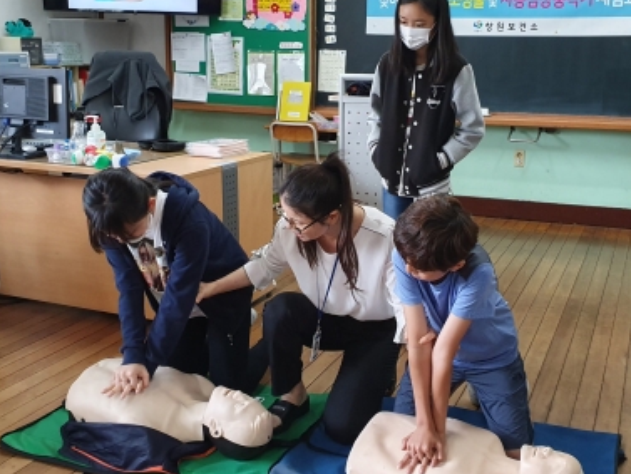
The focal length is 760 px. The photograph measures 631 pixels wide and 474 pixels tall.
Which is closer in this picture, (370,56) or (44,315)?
(44,315)

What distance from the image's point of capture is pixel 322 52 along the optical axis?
5.40 m

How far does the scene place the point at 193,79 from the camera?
5.79 m

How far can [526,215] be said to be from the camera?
523 centimetres

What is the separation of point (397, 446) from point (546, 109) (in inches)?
140

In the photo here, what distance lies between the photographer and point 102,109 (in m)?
3.86

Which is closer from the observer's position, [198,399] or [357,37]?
[198,399]

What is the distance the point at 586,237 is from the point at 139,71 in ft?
9.53

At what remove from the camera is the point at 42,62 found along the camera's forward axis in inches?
202

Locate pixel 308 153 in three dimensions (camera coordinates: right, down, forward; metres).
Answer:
(-0.05, -0.62, 5.62)

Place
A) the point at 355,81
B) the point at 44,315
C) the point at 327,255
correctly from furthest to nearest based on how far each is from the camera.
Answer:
the point at 355,81, the point at 44,315, the point at 327,255

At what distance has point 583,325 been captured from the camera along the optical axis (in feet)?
10.5

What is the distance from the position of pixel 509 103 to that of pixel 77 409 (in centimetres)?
369

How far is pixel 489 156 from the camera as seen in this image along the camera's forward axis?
17.1 ft

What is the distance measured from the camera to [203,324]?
2.46 m

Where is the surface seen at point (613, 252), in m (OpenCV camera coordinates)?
(1.76, 0.09, 4.43)

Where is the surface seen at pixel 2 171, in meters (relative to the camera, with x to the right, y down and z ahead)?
(-1.30, -0.27, 3.20)

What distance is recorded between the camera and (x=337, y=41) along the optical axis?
534cm

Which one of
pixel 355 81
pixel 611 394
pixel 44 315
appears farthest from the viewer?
pixel 355 81

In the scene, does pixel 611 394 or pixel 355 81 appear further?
pixel 355 81

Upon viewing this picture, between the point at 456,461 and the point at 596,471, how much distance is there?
510 millimetres

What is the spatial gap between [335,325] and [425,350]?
45cm

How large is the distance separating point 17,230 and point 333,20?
2904 mm
